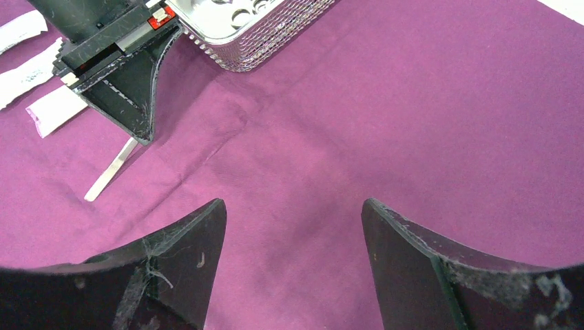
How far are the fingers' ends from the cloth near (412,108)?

0.209m

